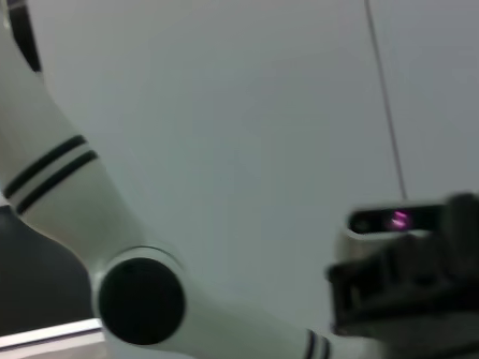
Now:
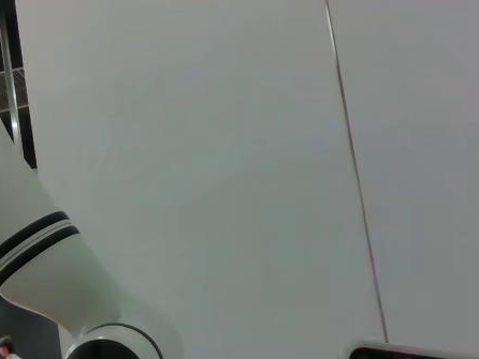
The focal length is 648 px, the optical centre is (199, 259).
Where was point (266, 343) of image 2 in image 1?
[292, 246]
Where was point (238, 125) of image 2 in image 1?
[255, 19]
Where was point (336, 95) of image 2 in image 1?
out of view
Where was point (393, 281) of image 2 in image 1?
[420, 176]
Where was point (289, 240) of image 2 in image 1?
[312, 140]
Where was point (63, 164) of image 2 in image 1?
[74, 72]
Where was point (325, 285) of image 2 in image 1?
[351, 185]
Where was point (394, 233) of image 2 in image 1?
[421, 126]
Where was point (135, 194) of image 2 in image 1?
[151, 100]
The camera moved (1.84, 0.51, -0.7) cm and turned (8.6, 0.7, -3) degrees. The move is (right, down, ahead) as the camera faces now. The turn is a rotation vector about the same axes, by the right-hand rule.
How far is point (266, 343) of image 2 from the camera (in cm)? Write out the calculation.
Match in image 1: (292, 246)
Lens distortion: small
Without the rotation = (292, 246) rotated by (-8.6, -0.7, 3) degrees = (283, 348)
Disparity in x = 283 − 266 = 17 px
Pixels from centre = 283 − 199 = 84 px
Depth = (focal length × move right − pixels from centre × move ahead) / disparity = (648 × 1.84 − 84 × (-0.7)) / 17 = (1192.32 − (-58.8)) / 17 = 1251.12 / 17 = 73.6 cm
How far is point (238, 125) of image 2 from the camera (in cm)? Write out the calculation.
Match in image 1: (255, 19)
Lens distortion: small
Without the rotation = (255, 19) rotated by (-8.6, -0.7, 3) degrees = (254, 128)
Disparity in x = 254 − 238 = 16 px
Pixels from centre = 254 − 199 = 55 px
Depth = (focal length × move right − pixels from centre × move ahead) / disparity = (648 × 1.84 − 55 × (-0.7)) / 16 = (1192.32 − (-38.5)) / 16 = 1230.82 / 16 = 76.9 cm
